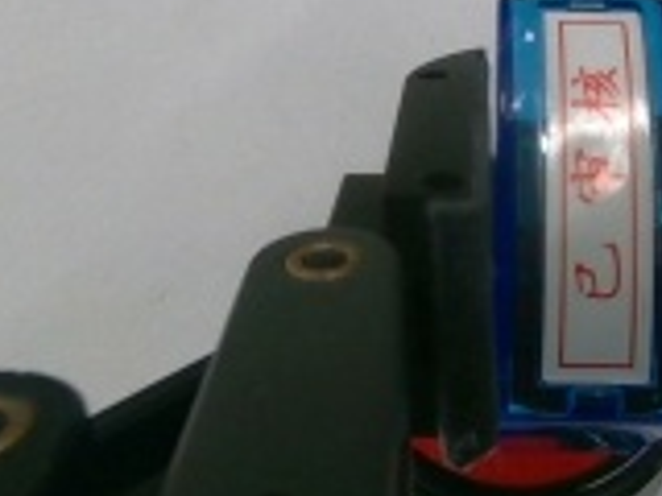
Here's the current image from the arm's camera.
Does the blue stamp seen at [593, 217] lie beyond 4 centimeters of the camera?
Yep.

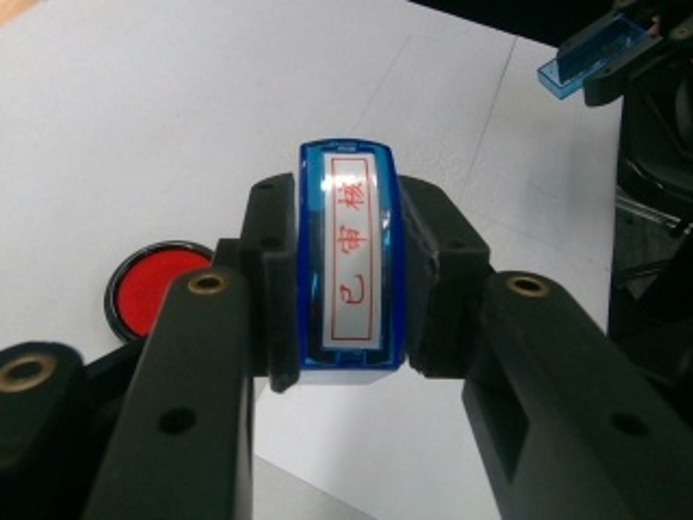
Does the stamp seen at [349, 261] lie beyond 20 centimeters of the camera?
Nope.

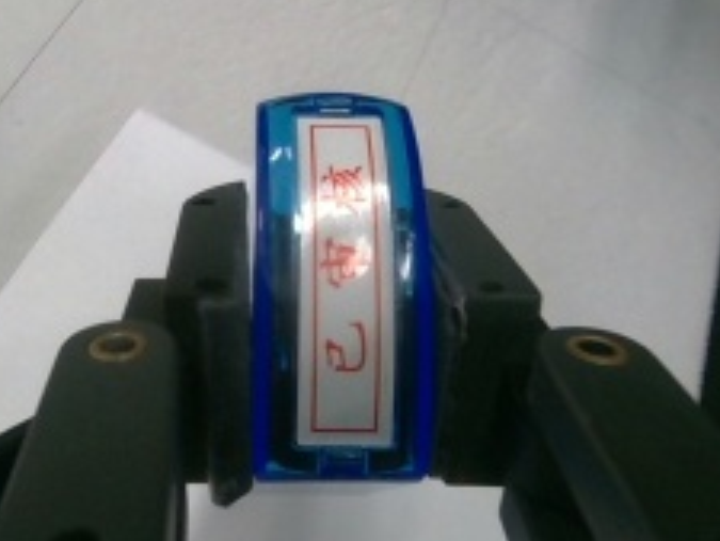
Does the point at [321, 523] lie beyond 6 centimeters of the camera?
Yep.

